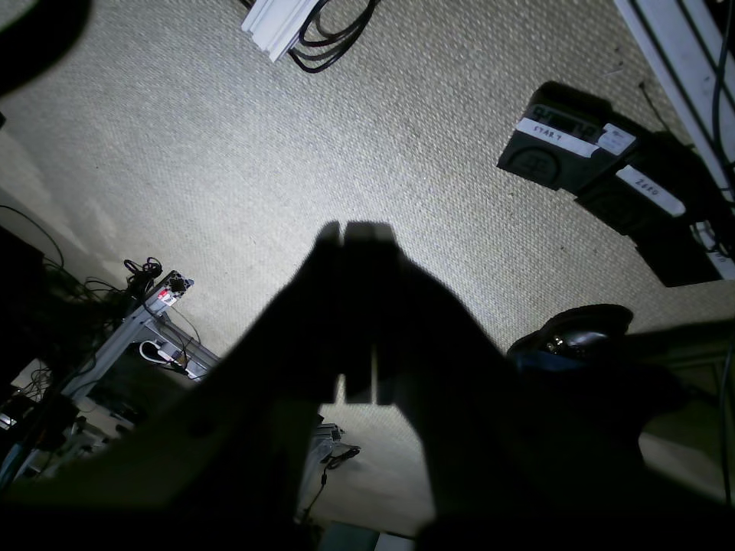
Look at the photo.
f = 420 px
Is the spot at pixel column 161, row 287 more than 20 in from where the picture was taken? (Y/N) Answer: Y
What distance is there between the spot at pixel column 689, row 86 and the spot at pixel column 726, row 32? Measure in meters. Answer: 0.048 m
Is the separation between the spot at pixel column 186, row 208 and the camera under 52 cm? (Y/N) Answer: N
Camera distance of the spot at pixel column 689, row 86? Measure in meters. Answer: 0.388 m, roughly.
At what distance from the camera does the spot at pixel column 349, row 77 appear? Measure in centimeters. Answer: Looks like 66.4 cm.
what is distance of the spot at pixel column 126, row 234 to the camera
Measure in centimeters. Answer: The depth is 125.5 cm.
